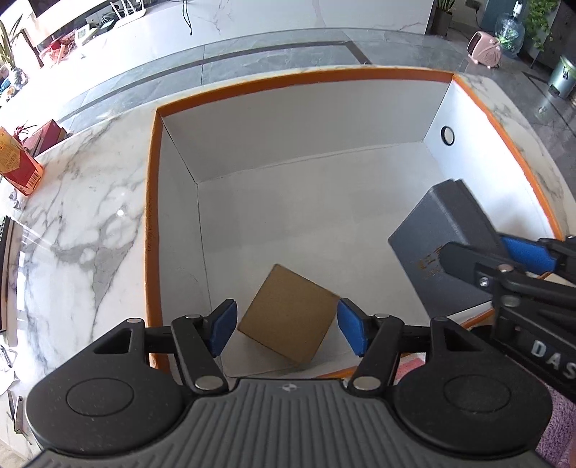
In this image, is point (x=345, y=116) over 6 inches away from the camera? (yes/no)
Yes

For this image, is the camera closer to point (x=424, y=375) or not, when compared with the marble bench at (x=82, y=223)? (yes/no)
Yes

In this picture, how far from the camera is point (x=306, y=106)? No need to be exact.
Approximately 19 centimeters

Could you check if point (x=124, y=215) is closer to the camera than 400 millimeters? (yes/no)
Yes

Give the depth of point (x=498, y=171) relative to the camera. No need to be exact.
Approximately 16 centimeters

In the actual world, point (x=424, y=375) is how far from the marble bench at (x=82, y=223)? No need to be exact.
Approximately 35 centimeters

